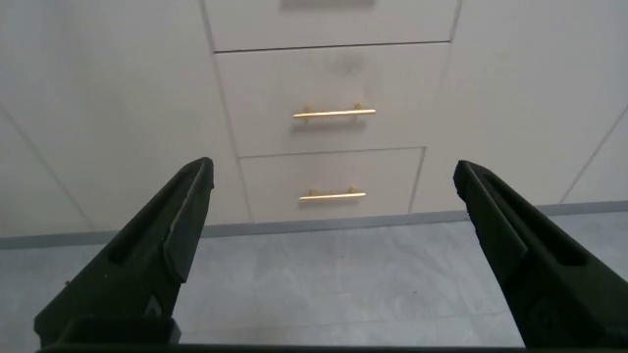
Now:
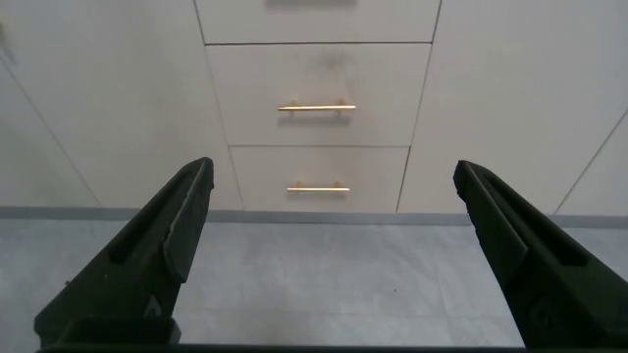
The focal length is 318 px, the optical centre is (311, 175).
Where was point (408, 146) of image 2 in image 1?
[423, 147]
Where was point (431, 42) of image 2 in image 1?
[449, 41]
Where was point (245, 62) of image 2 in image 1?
[258, 69]
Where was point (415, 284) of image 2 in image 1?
[433, 285]
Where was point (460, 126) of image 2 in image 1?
[475, 124]
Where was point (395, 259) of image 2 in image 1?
[410, 260]
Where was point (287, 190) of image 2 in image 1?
[299, 199]
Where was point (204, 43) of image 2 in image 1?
[213, 51]
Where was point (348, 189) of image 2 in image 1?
[364, 194]
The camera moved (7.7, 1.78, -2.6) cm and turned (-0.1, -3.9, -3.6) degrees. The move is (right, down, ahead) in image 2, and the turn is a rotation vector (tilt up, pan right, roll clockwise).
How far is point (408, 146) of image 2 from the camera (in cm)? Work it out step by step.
In image 1: (423, 147)
Lens distortion: small
Without the rotation = (423, 147) rotated by (0.1, 3.9, 3.6) degrees = (450, 154)
Disparity in x = 450 - 408 = 42 px
Pixels from centre = 450 - 311 = 139 px
Depth = (focal length * move right - pixels from centre * move ahead) / disparity = (318 * 7.7 - 139 * (-2.6)) / 42 = (2448.6 - (-361.4)) / 42 = 2810 / 42 = 66.9 cm
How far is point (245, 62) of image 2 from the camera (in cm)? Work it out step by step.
In image 1: (258, 69)
Lens distortion: small
Without the rotation = (258, 69) rotated by (0.1, 3.9, 3.6) degrees = (287, 67)
Disparity in x = 287 - 245 = 42 px
Pixels from centre = 287 - 311 = -24 px
Depth = (focal length * move right - pixels from centre * move ahead) / disparity = (318 * 7.7 - (-24) * (-2.6)) / 42 = (2448.6 - 62.4) / 42 = 2386.2 / 42 = 56.8 cm
